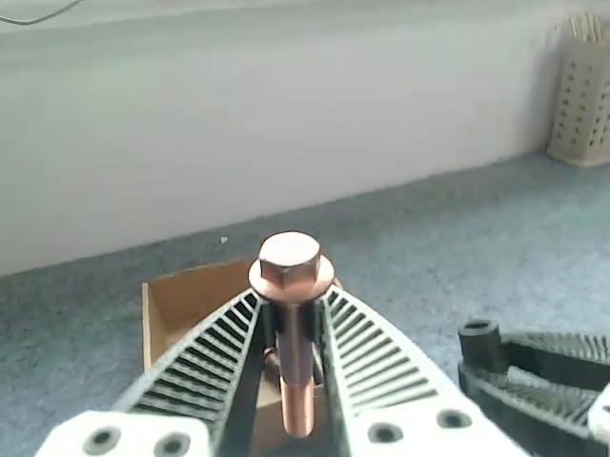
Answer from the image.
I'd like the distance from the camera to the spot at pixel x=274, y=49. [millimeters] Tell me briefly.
Depth: 453 mm.
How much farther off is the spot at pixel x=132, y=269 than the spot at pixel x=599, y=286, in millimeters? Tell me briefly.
Around 75 mm, I think.
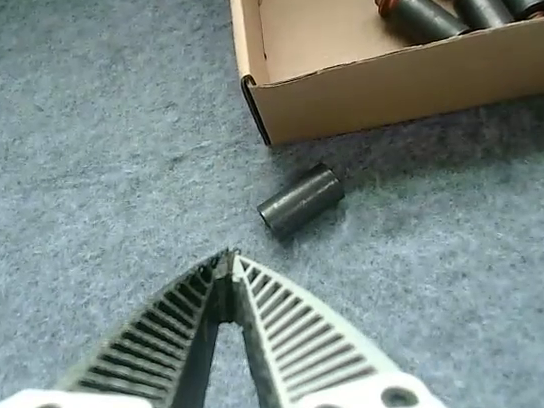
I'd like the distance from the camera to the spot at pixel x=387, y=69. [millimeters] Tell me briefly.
Depth: 169 mm.
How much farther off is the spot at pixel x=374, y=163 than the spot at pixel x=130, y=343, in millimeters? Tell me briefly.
Around 108 mm, I think.
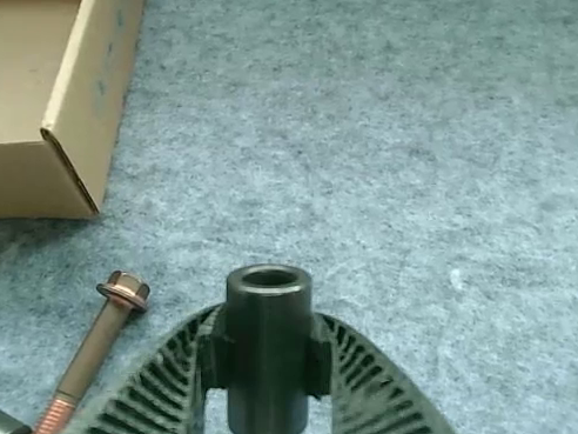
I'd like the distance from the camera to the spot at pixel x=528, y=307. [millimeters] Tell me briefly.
Depth: 205 mm.
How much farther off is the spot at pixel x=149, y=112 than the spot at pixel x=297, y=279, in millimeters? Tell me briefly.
Around 144 mm, I think.
